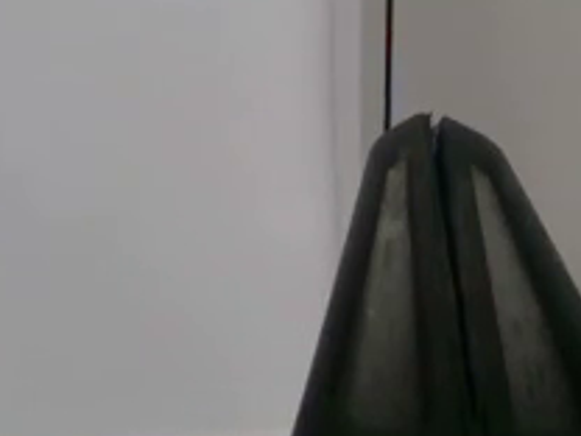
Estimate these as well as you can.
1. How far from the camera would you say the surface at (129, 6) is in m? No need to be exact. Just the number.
0.54
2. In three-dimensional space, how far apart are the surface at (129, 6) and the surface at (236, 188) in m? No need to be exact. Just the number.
0.15
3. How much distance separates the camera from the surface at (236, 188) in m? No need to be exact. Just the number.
0.63
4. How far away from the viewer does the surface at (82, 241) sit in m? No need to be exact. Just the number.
0.66
